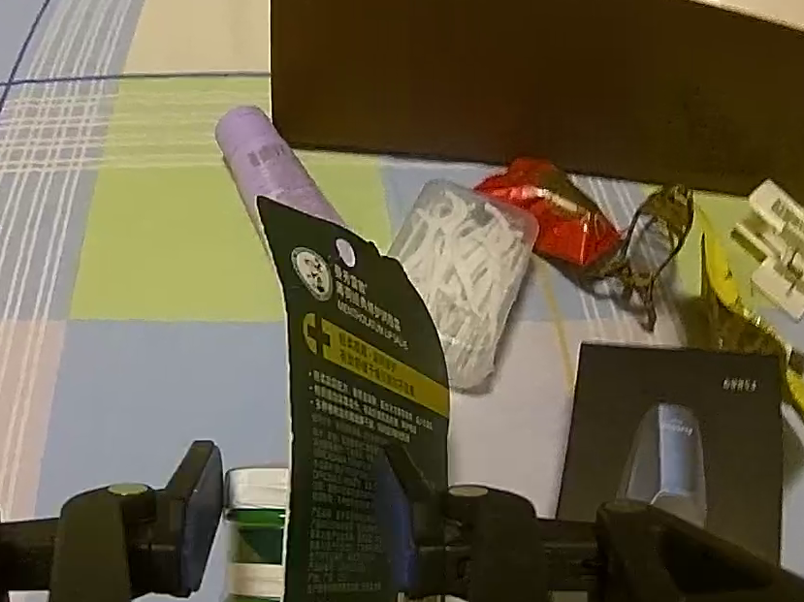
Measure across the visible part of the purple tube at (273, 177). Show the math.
Actual size: about 3.3 cm
Endpoints: (243, 199), (298, 160)
Size in the image = sqrt((298 - 243)^2 + (199 - 160)^2) = 67 px
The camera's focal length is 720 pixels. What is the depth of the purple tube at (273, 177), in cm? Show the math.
Depth = focal length * actual size / size in the image = 720 * 3.3 / 67 = 35.5 cm
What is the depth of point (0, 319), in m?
0.31
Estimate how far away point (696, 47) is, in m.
0.29
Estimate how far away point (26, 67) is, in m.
0.42
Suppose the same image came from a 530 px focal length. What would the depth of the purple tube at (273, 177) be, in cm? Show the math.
Depth = focal length * actual size / size in the image = 530 * 3.3 / 67 = 26.1 cm
